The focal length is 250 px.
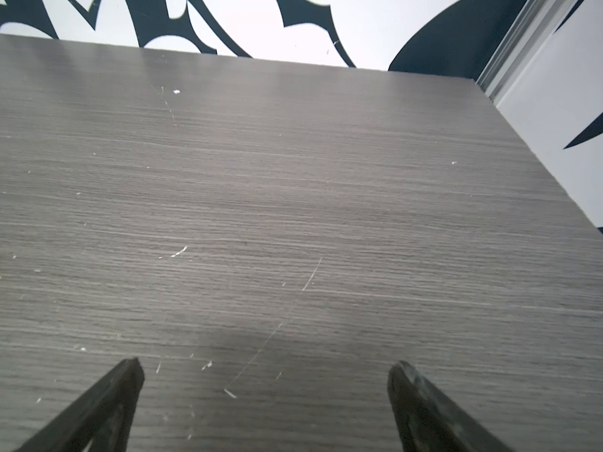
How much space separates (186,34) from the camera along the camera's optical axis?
1.135 feet

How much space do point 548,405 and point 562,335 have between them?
0.048 meters

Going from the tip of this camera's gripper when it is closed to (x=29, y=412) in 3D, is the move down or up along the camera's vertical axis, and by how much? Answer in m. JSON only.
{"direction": "down", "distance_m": 0.030}

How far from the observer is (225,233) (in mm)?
177

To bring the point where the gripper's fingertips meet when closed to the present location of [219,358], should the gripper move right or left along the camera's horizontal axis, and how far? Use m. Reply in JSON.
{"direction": "left", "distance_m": 0.034}

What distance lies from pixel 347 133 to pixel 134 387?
262mm

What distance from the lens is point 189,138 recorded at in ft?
0.771

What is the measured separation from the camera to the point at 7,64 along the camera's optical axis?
28.2 centimetres

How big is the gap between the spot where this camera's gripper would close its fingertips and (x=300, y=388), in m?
0.043

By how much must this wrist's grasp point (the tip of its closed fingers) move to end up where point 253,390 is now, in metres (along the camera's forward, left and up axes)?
(0.030, 0.015, -0.026)

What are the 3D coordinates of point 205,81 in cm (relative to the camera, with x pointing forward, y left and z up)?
(31.0, 12.3, 17.1)

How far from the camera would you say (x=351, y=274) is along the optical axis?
6.79 inches

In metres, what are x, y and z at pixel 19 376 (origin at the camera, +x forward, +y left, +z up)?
(0.111, 0.140, -0.069)

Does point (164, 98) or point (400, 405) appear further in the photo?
point (164, 98)

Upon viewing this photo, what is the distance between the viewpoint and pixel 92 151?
208mm

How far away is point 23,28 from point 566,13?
725mm

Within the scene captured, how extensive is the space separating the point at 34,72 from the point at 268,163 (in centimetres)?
32.3

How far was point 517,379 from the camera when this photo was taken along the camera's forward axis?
0.150m

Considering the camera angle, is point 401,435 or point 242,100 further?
point 242,100

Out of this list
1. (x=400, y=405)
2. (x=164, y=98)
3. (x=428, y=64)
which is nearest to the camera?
(x=400, y=405)

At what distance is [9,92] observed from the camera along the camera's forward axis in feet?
0.806

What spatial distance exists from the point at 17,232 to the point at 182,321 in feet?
0.442

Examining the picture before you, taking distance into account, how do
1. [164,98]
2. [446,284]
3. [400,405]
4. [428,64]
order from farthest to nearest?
[428,64] > [164,98] > [446,284] > [400,405]

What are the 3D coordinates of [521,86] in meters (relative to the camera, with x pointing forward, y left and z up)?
(0.383, -0.299, 0.180)

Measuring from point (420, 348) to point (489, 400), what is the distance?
3.7 centimetres

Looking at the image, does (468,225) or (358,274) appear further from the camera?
(468,225)

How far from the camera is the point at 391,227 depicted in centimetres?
20.4
